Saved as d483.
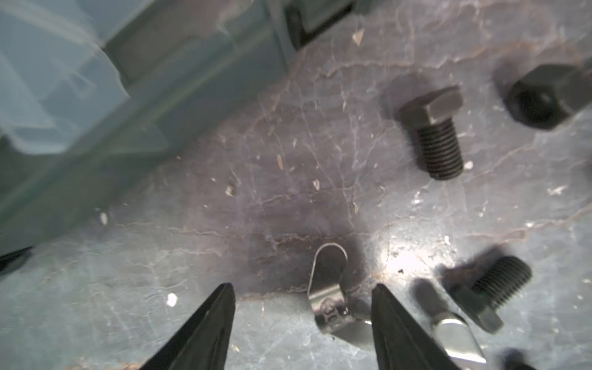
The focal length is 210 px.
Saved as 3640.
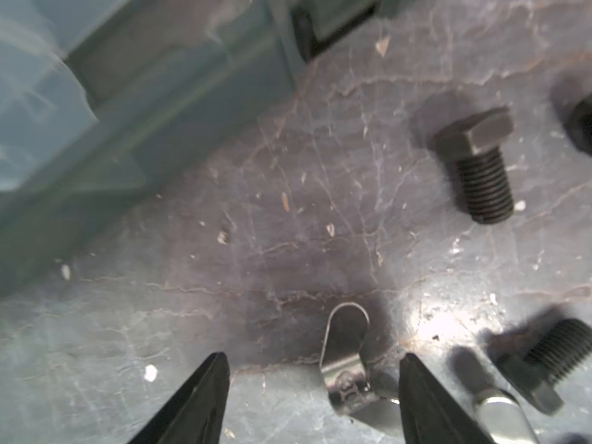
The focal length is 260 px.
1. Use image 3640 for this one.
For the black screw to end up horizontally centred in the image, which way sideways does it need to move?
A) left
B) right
A
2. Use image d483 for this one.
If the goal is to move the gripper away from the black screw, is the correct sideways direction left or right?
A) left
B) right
A
